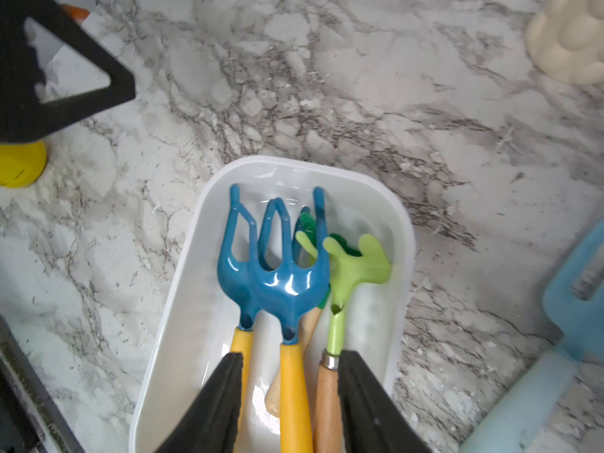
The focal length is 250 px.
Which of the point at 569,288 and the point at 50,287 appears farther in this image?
the point at 50,287

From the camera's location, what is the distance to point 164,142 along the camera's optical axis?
0.279 m

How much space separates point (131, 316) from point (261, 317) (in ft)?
0.450

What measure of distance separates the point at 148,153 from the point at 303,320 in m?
0.243

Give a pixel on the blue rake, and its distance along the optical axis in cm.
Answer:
[285,281], 19.7 cm

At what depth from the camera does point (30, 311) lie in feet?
0.852

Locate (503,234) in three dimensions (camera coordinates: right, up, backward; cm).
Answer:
(17.2, -0.6, -23.2)

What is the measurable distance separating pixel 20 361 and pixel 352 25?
49.1 centimetres

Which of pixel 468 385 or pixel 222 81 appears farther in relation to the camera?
pixel 222 81

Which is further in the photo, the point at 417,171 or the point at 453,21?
the point at 453,21

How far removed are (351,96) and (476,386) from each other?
0.266m

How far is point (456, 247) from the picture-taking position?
234 mm

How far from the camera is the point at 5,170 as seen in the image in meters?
0.252

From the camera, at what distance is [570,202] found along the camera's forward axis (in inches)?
9.15

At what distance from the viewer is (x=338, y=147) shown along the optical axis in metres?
0.260

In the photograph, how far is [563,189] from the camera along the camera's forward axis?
0.235 m

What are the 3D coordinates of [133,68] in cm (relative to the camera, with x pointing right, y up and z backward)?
(-21.1, 18.4, -30.0)

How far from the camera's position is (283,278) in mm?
198
